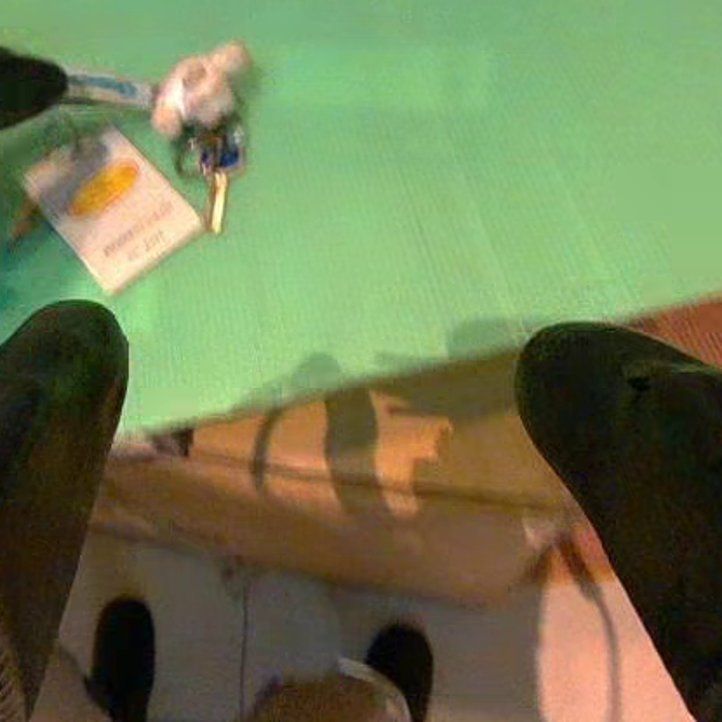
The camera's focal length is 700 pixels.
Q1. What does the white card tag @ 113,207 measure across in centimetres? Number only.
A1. 5.0

